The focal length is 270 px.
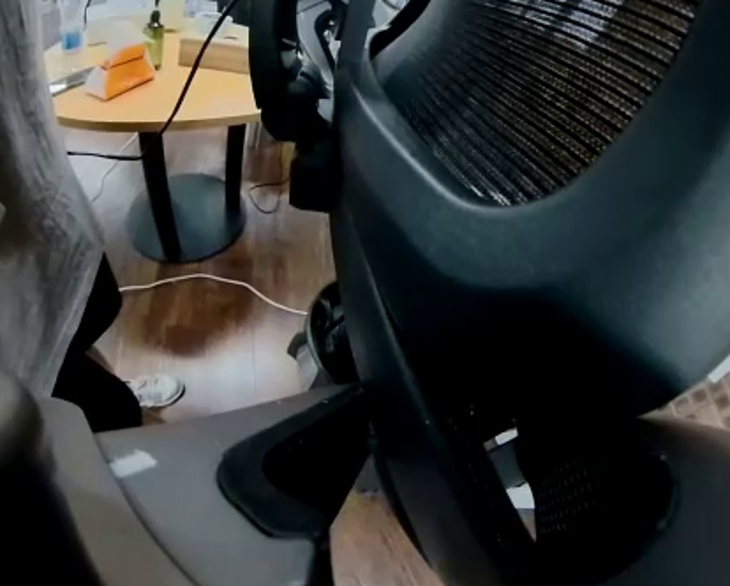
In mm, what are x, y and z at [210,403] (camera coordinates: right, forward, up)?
(-529, 869, -370)

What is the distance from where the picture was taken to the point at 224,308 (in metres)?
1.039

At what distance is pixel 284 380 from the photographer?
0.984 m

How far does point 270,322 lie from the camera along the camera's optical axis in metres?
1.073

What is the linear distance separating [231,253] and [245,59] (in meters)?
0.766

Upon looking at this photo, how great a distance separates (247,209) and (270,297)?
0.500m

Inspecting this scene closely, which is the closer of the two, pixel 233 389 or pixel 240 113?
pixel 240 113

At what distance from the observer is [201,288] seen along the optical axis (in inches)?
41.08

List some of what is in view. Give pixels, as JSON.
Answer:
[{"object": "backrest", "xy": [614, 76]}]

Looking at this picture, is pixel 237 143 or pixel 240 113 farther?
pixel 237 143

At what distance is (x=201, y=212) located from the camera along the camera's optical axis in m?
1.190

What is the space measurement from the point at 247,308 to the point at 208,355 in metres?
0.230

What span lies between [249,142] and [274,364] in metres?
1.361

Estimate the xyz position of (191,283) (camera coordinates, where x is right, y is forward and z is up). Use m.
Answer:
(-0.696, 1.037, 0.024)

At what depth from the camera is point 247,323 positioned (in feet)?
3.414

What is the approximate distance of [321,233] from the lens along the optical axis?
1.375 metres

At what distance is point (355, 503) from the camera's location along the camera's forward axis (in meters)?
0.839
